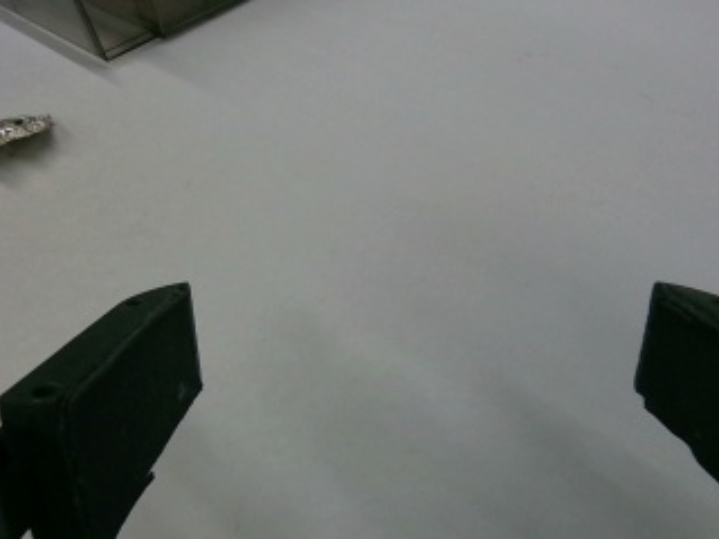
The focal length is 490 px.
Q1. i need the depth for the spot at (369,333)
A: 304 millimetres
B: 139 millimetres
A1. B

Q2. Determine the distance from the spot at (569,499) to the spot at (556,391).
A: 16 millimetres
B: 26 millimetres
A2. B

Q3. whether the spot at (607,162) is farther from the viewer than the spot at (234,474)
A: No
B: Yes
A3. B

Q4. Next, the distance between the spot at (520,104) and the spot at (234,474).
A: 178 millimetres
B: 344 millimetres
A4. A

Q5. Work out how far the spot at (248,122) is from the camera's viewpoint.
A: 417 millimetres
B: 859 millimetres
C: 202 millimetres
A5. C

